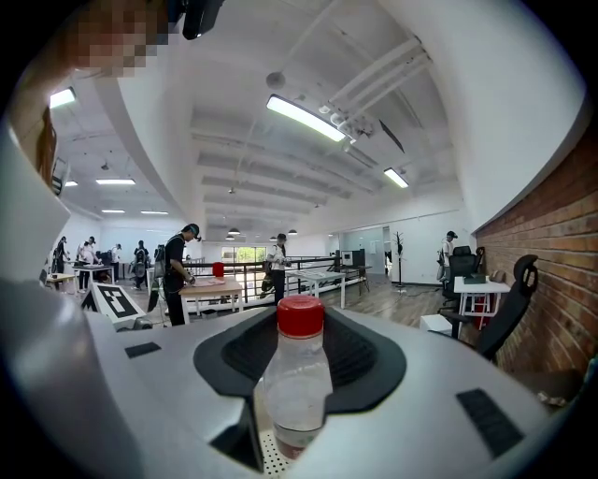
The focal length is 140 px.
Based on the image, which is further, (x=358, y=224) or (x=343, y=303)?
(x=358, y=224)

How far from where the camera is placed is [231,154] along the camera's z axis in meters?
3.053

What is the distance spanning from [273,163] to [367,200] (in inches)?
147.43

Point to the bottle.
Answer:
[296, 375]

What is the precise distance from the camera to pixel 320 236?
584.8cm

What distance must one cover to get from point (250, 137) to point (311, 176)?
2.440 metres

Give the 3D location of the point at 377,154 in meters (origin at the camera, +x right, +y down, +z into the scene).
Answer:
(1.303, -1.439, 2.041)

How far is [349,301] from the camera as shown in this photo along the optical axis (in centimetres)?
316.4

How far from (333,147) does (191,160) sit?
331.0 centimetres

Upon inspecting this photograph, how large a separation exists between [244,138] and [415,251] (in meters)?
5.408

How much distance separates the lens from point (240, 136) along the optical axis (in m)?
2.317

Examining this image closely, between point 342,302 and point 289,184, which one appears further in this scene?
point 289,184

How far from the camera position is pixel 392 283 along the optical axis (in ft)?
13.814

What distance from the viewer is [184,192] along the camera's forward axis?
264.6 cm

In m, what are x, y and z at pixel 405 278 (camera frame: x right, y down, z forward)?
(3.346, 1.277, 3.855)

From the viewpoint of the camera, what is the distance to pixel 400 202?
4078 millimetres

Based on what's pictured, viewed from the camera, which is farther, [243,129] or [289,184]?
[289,184]

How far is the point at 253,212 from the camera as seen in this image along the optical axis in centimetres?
618.2
